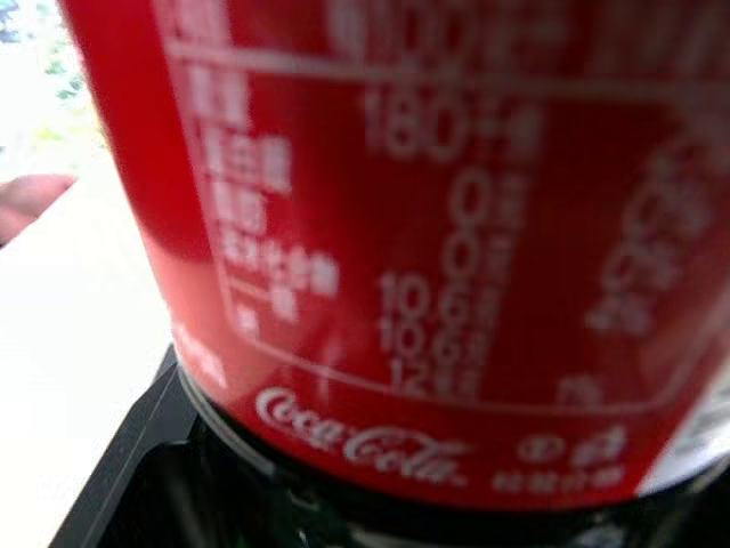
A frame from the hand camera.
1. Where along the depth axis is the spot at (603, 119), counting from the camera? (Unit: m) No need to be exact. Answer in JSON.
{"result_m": 0.04}
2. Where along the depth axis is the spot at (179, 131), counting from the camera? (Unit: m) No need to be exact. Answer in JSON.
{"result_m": 0.05}
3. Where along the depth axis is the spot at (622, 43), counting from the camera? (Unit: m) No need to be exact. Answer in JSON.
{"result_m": 0.04}
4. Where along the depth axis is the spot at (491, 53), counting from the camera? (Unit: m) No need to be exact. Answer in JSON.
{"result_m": 0.04}
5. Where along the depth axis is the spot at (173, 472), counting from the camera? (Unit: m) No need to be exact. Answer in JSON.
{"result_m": 0.06}
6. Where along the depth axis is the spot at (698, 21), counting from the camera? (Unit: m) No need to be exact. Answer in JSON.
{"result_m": 0.04}
